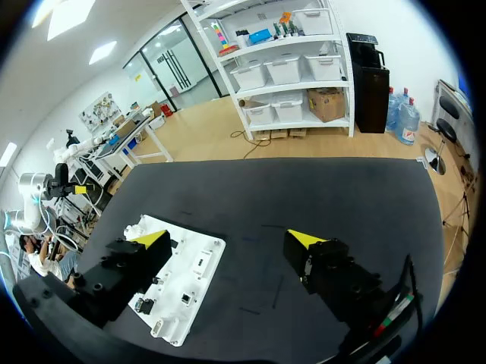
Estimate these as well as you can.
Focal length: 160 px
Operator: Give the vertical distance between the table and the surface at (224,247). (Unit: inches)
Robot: Around 0.0 inches
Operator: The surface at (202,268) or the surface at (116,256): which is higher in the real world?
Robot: The surface at (116,256)
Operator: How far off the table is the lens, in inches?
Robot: Around 10.5 inches
